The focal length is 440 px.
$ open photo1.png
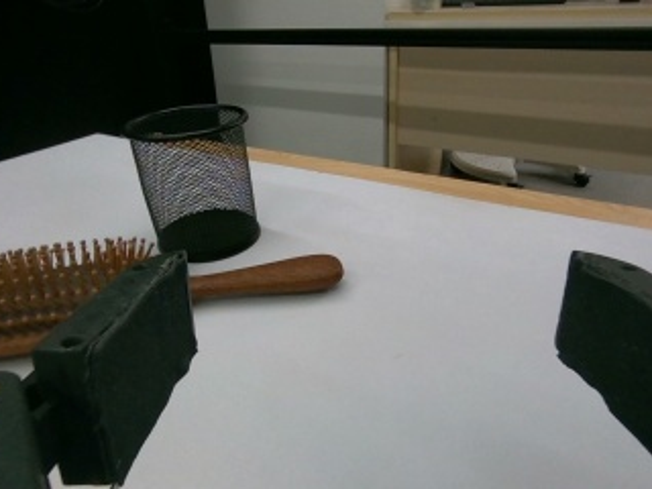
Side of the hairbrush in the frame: left.
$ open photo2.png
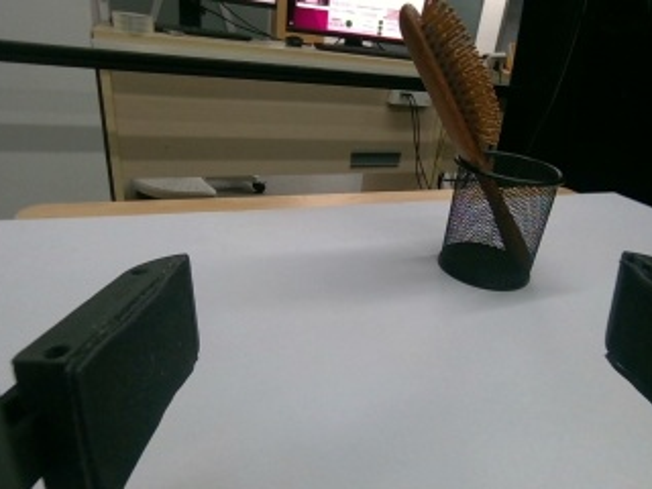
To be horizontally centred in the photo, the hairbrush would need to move left.
